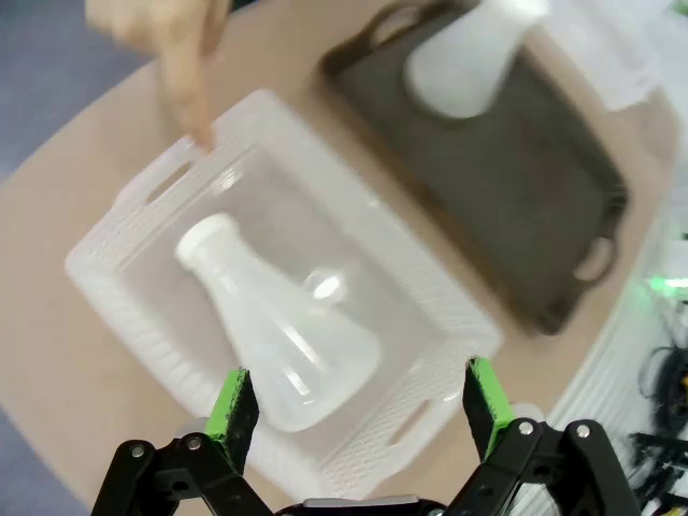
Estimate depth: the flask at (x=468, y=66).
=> 33.2 centimetres.
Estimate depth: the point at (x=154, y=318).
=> 31.0 centimetres.
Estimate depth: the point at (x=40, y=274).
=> 29.1 centimetres.
